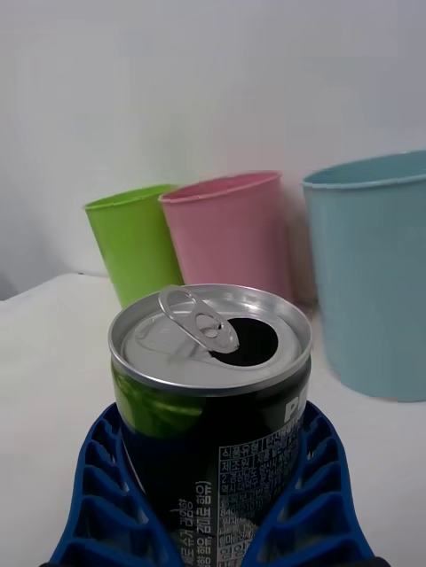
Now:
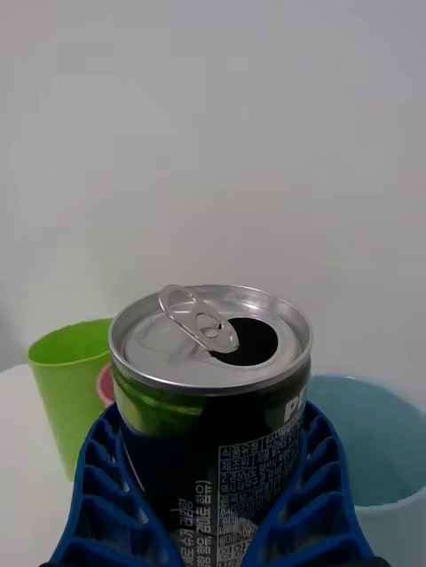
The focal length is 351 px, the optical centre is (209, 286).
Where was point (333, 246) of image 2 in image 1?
[370, 20]
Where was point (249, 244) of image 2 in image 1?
[284, 49]
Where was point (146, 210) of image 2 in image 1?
[177, 50]
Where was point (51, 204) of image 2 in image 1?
[76, 81]
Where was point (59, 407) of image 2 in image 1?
[112, 254]
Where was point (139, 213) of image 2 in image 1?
[169, 56]
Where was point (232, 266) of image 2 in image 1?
[268, 81]
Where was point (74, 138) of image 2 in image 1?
out of view
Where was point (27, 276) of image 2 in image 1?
[57, 174]
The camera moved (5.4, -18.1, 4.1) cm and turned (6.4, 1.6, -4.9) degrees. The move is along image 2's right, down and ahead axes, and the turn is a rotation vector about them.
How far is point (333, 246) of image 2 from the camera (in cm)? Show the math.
In image 1: (370, 20)
Lens distortion: too large to triangulate
Depth ≈ 35.4 cm
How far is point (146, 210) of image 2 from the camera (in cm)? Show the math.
In image 1: (177, 50)
Lens distortion: too large to triangulate
Depth ≈ 49.6 cm
